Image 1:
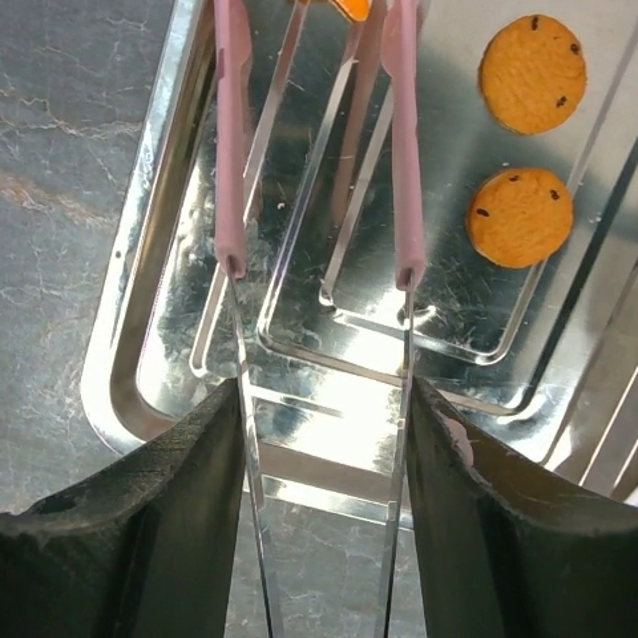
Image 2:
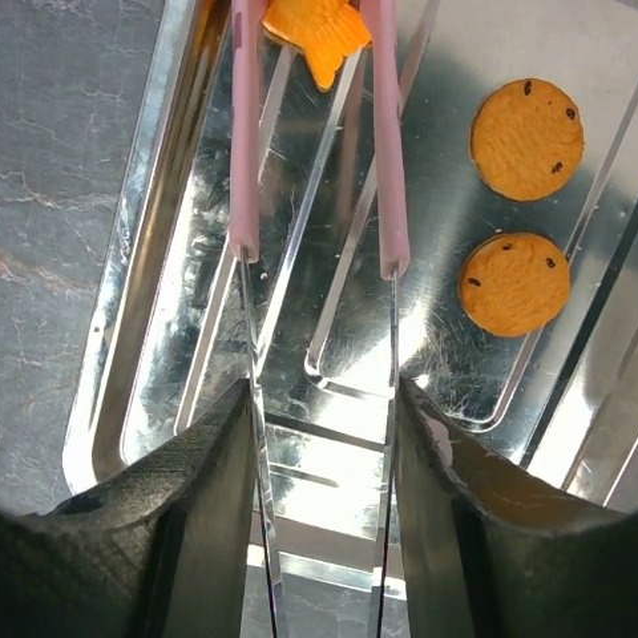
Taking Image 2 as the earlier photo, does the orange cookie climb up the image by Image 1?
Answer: yes
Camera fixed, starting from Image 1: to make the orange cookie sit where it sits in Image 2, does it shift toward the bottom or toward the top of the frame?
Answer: toward the bottom
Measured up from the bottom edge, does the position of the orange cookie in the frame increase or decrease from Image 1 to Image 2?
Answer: decrease
